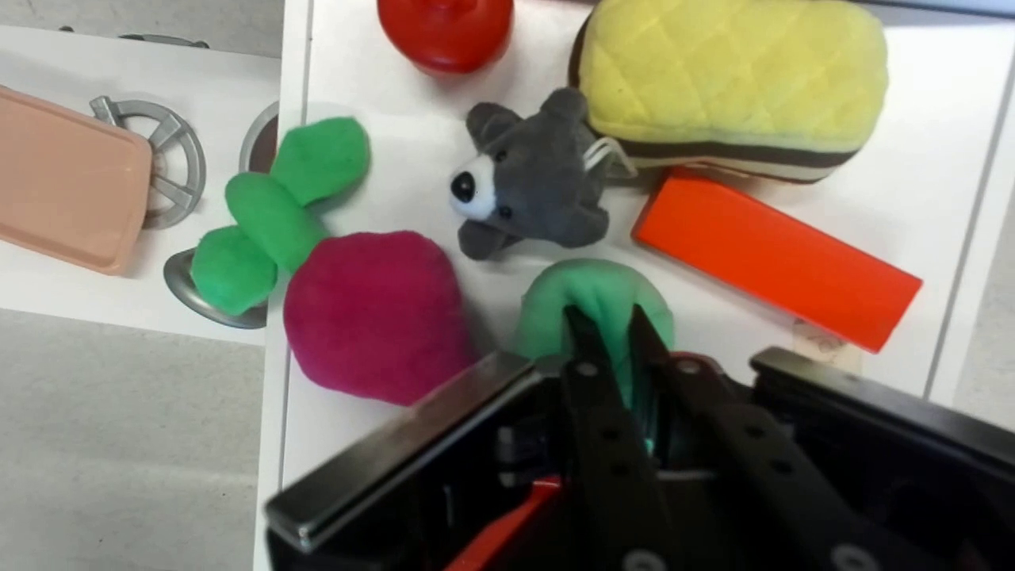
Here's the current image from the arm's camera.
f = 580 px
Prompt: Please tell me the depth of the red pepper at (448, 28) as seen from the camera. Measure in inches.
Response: 6.4 inches

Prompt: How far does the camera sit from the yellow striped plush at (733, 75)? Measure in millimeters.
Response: 156 millimeters

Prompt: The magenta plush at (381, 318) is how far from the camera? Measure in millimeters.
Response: 183 millimeters

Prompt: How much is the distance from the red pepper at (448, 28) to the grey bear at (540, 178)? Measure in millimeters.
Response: 49 millimeters

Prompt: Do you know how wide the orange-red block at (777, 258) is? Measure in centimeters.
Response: 2.9 centimeters

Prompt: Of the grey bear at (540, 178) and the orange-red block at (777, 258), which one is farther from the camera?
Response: the orange-red block

